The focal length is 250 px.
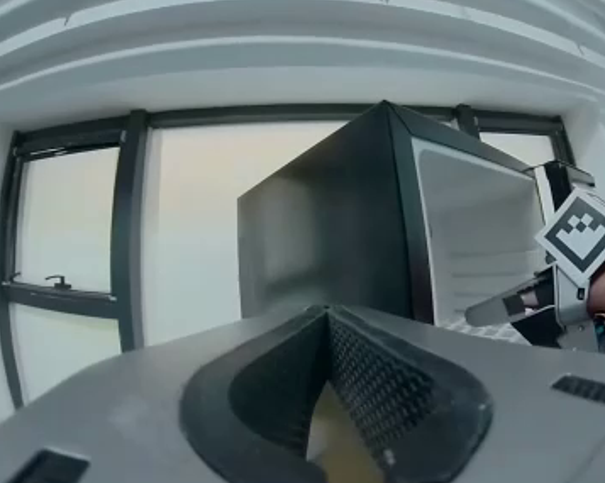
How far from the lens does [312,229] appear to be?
0.219 m

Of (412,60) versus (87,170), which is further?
(87,170)

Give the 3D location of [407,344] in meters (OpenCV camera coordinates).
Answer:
(0.033, 0.035, 0.080)

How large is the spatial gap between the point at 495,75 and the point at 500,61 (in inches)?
4.97

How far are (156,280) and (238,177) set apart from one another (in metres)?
0.570

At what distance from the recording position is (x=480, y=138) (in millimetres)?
1107

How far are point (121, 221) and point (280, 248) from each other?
100.1 centimetres

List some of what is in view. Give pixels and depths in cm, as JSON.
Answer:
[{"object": "fridge", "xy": [349, 224], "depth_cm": 17.6}]

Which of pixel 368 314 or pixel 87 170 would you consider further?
pixel 87 170

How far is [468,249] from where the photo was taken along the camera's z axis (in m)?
0.452

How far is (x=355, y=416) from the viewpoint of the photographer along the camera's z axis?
0.324 feet

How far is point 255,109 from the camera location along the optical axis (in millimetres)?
1052

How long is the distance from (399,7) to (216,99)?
2.819ft

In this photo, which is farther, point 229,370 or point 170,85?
point 170,85

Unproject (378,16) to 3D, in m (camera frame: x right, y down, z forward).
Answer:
(0.298, -0.879, 0.735)

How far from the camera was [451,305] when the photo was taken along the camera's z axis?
49.1 centimetres

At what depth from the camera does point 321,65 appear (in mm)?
799

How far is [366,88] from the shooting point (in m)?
0.955
